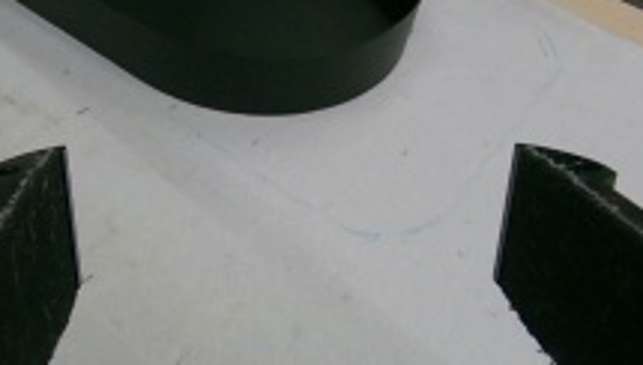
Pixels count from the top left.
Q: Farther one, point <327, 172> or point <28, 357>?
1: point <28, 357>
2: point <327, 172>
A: 2
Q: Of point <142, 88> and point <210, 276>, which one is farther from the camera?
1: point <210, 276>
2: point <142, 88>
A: 2
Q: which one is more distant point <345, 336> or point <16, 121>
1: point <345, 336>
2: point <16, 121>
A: 2
